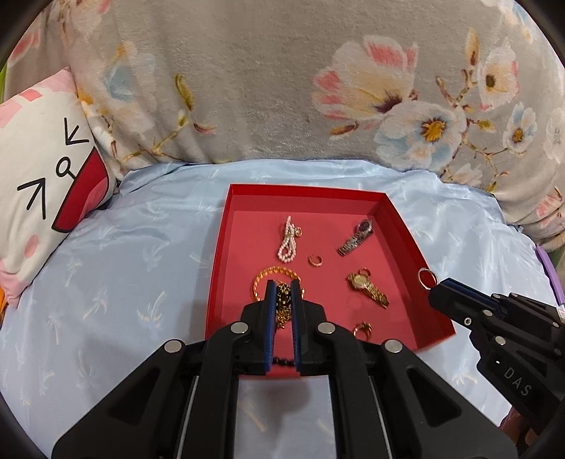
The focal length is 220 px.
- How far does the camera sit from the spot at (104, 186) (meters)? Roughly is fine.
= 0.34
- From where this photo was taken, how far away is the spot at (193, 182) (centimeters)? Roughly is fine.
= 35
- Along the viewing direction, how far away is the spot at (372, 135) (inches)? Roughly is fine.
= 15
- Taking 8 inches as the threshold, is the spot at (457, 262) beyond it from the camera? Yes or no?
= yes
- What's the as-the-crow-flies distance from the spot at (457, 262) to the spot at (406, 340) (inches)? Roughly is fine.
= 8
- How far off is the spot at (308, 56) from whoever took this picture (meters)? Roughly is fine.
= 0.25
